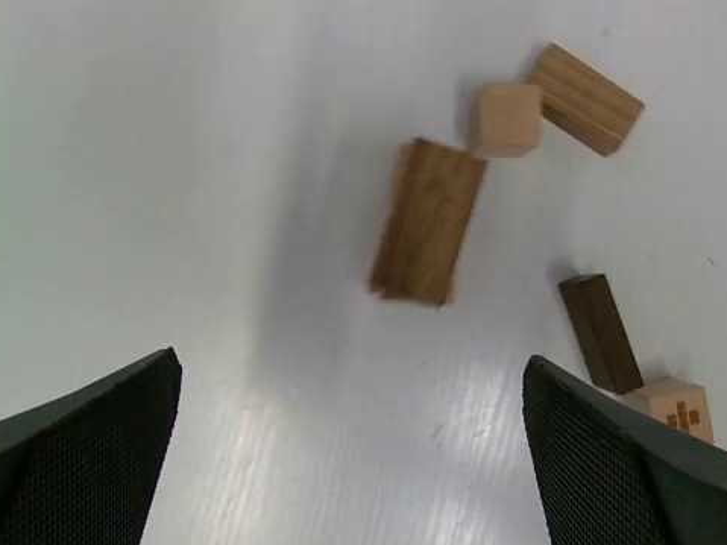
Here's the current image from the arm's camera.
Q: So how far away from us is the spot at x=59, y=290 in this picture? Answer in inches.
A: Roughly 12.0 inches
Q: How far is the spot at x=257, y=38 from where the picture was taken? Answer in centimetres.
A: Roughly 31.4 centimetres
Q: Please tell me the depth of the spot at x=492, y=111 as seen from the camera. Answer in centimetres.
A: Roughly 28.9 centimetres
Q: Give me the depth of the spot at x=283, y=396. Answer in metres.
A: Roughly 0.309 metres
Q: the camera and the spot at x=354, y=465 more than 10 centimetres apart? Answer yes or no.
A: Yes
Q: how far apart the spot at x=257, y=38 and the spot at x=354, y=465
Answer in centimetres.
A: Roughly 22.9 centimetres
